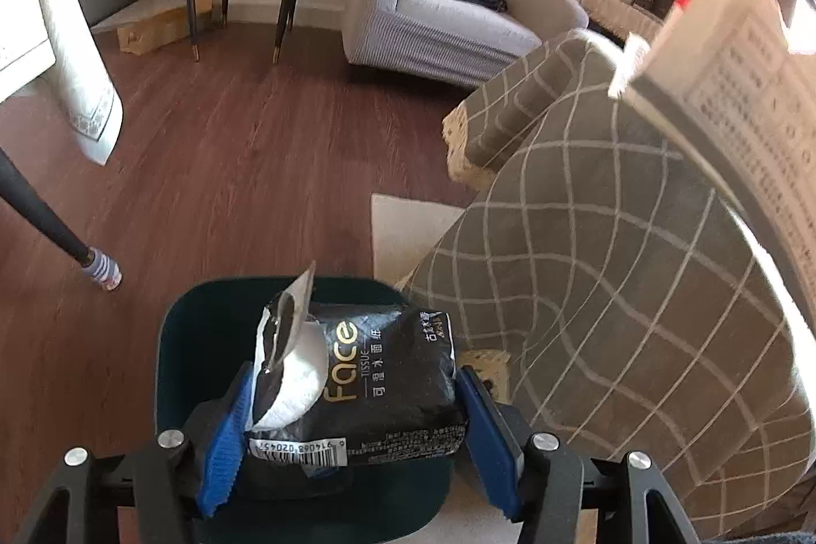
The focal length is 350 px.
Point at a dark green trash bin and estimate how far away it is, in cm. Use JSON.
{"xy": [208, 330], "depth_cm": 32.1}
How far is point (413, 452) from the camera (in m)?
0.100
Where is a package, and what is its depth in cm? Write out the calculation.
Position in the image: (351, 384)
Endpoints: (255, 361), (454, 381)
Apparent span = √((454 − 255)² + (381 − 361)²) = 200 px
True span ≈ 6.4 cm
Depth = focal length × true span / apparent span = 350 × 6.4 / 200 = 11.2 cm
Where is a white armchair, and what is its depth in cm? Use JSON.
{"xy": [399, 23], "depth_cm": 78.3}
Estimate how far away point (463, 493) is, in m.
0.472
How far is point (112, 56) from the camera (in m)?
0.972
